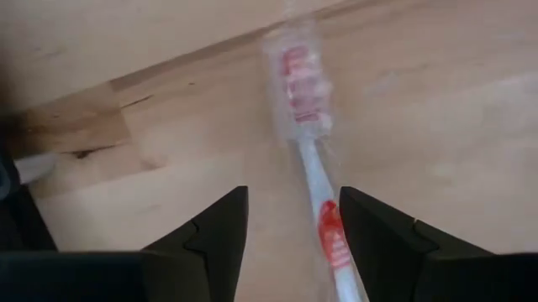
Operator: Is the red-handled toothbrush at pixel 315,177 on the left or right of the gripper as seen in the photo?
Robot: right
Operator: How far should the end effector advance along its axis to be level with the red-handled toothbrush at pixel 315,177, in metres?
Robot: 0.018
